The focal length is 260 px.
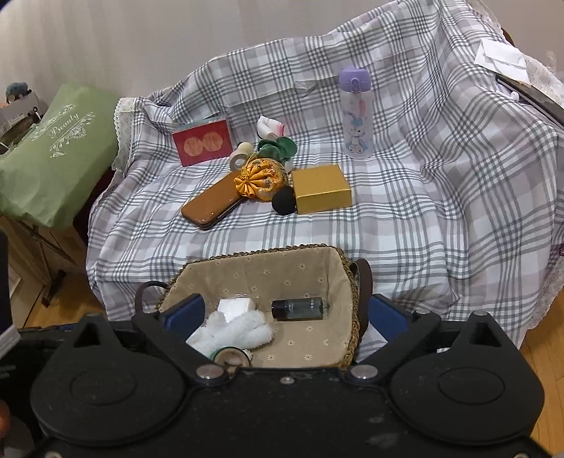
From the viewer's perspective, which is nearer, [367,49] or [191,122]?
[367,49]

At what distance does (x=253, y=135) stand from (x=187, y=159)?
178 mm

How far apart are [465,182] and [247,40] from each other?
58.0 centimetres

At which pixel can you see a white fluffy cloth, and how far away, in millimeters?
[232,333], 302 millimeters

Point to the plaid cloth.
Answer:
(423, 210)

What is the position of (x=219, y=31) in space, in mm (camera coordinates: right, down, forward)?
(-177, -510, 508)

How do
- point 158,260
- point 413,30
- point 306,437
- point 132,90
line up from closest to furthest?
point 306,437 < point 158,260 < point 413,30 < point 132,90

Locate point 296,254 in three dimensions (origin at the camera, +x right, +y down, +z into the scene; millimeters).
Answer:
(10, 28, 345)

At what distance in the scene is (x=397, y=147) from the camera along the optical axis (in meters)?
0.494

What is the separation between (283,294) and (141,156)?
0.507 m

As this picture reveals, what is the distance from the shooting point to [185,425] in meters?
0.038

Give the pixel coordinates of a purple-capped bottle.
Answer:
(355, 113)

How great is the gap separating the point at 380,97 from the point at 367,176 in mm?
214

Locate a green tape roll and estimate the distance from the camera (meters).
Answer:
[228, 356], 0.280 meters

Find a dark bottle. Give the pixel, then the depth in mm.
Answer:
(298, 310), 342 mm

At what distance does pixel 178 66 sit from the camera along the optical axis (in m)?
0.568

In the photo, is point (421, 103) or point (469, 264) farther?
point (421, 103)

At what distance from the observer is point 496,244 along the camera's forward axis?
0.265 meters

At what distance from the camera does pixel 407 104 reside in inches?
19.04

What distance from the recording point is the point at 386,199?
1.312 feet

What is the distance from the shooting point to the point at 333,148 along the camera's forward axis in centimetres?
55.7

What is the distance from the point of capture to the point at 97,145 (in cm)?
47.7

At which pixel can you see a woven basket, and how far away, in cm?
(267, 254), 35.2 cm
